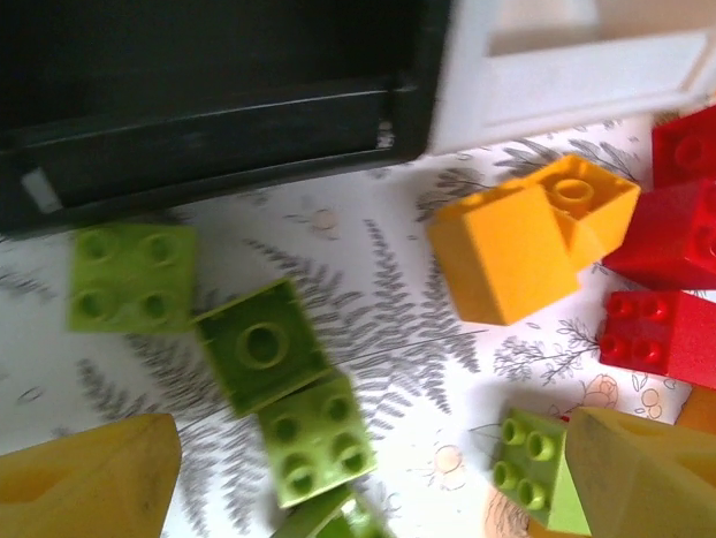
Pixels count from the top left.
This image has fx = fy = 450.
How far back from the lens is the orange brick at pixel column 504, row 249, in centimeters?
14.4 cm.
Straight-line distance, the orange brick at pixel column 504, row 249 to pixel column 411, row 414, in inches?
2.7 in.
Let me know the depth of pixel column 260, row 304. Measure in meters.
0.134 m.
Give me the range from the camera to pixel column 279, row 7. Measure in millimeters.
158 mm.
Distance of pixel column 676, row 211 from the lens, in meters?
0.162 m.
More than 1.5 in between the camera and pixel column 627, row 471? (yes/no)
Yes.
